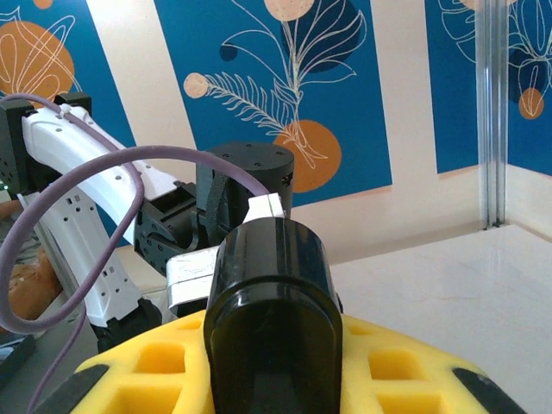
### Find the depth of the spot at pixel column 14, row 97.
About 349 millimeters.

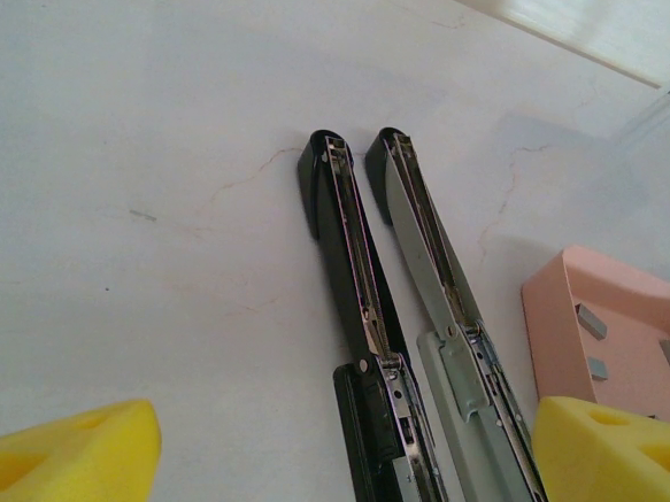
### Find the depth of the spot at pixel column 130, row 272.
About 206 millimeters.

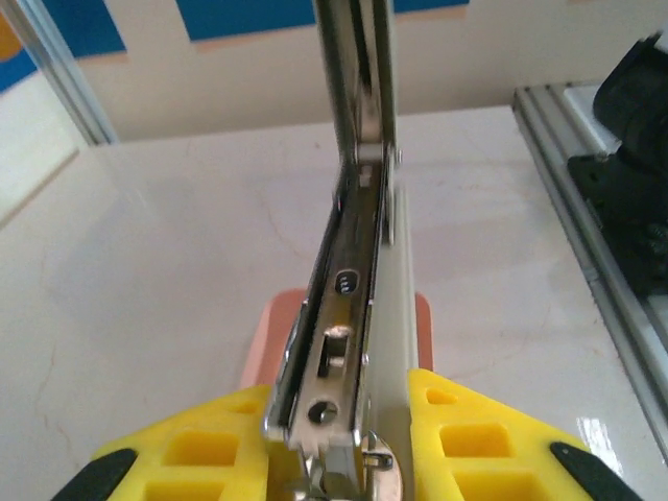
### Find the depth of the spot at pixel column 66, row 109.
About 696 millimeters.

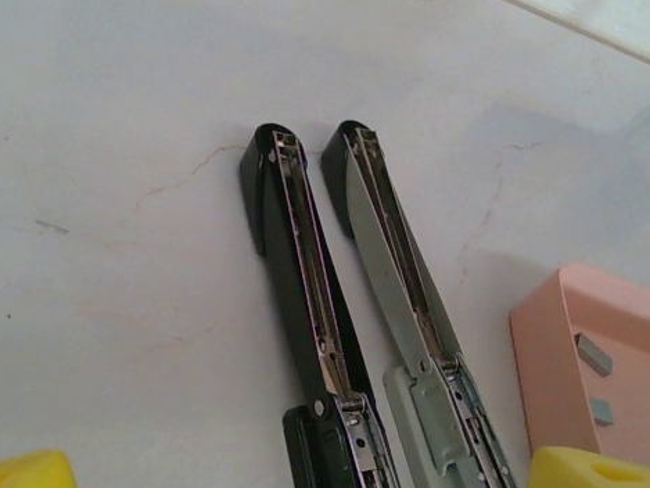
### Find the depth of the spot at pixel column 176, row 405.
About 202 millimeters.

